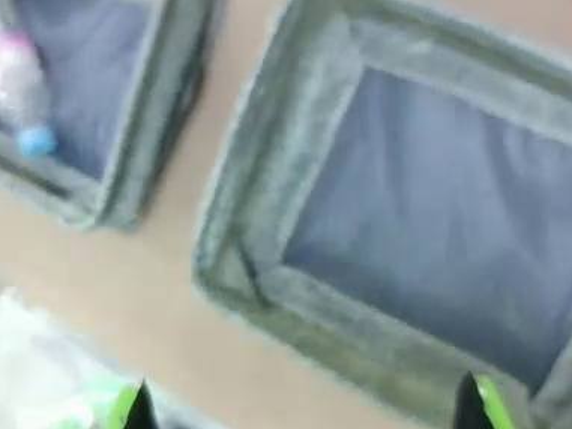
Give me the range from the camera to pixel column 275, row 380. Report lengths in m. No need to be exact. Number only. 0.42
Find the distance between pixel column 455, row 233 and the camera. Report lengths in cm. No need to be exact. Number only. 36
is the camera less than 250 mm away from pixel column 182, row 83 no
